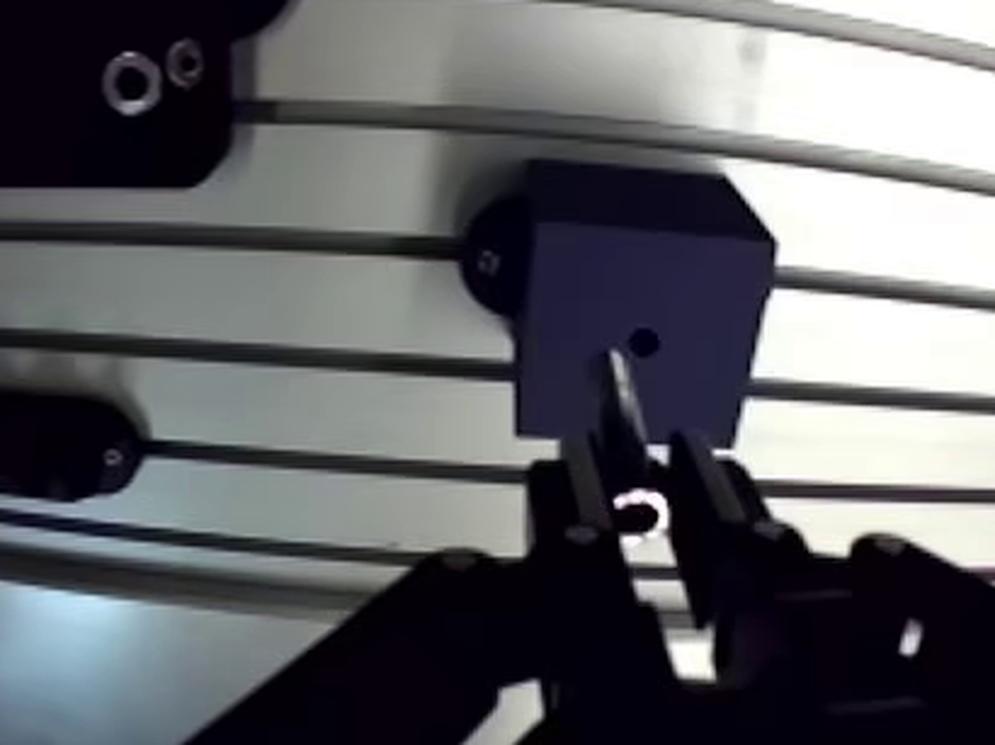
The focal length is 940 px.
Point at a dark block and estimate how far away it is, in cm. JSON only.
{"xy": [651, 246], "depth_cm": 27.1}
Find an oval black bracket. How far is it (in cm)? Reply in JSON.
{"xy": [35, 442], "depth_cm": 37.4}
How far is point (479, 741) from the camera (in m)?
0.470
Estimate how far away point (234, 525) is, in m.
0.414
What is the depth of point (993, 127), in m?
0.313
